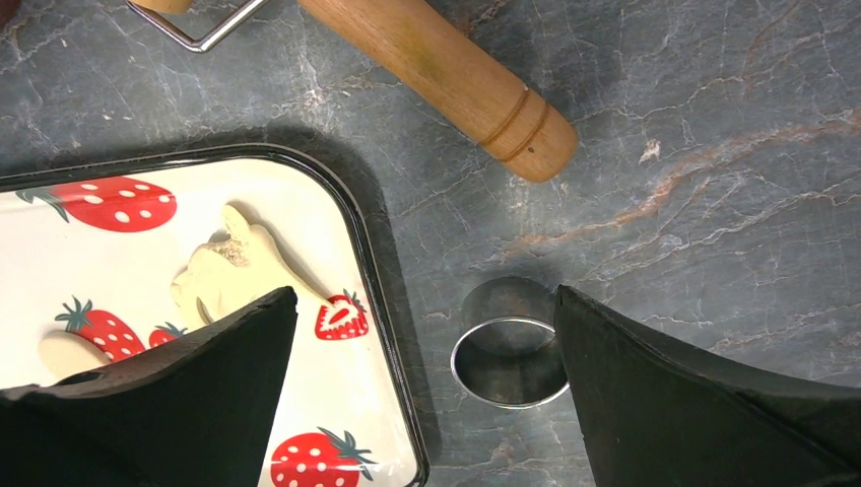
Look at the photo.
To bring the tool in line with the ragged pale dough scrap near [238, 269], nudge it left.
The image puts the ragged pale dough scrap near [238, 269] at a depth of twenty-three centimetres.
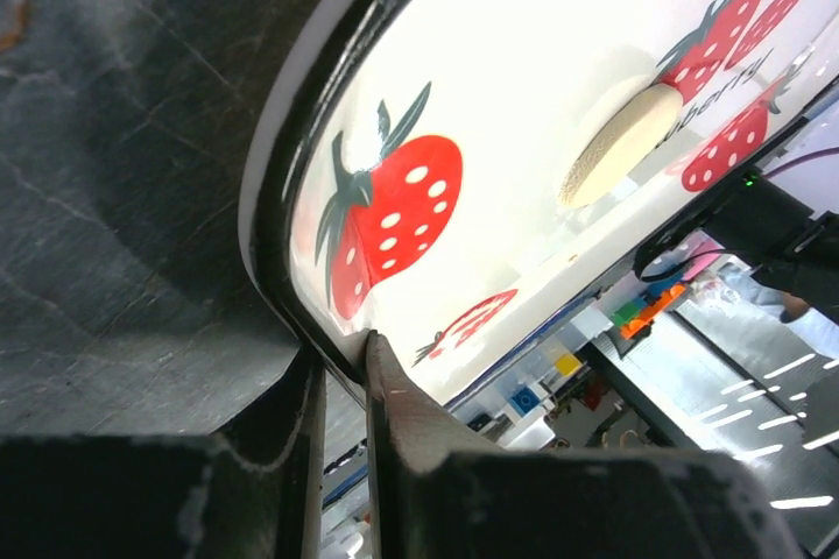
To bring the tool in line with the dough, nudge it right.
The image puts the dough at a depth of seventeen centimetres.
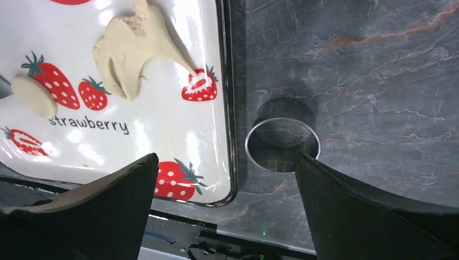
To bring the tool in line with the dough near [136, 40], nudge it left.
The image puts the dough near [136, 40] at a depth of eighteen centimetres.
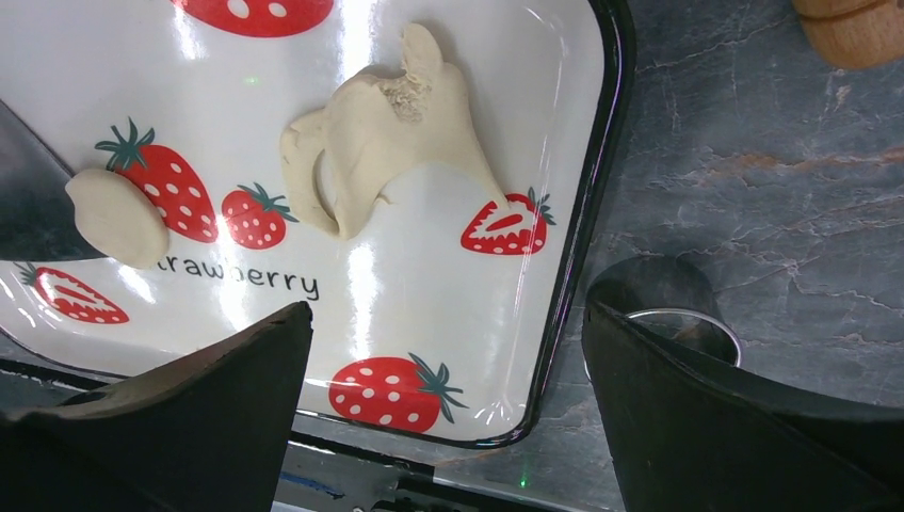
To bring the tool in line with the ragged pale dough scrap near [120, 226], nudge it left.
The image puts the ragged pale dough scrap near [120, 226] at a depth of twenty-three centimetres.
